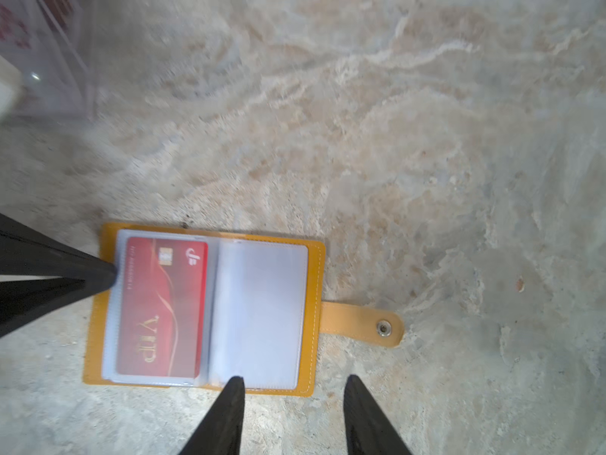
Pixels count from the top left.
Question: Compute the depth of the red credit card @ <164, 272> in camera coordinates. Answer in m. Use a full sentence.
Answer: Seen from the camera, the red credit card @ <164, 272> lies at a depth of 0.174 metres.

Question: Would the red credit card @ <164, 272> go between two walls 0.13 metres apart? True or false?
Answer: True

